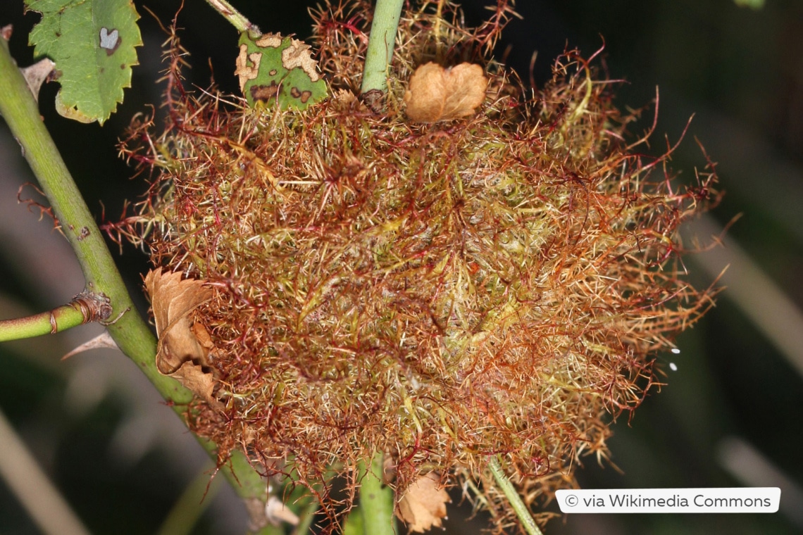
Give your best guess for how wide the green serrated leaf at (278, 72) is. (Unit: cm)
approximately 1.0 centimetres
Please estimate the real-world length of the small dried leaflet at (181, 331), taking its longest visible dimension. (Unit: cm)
approximately 1.9 centimetres
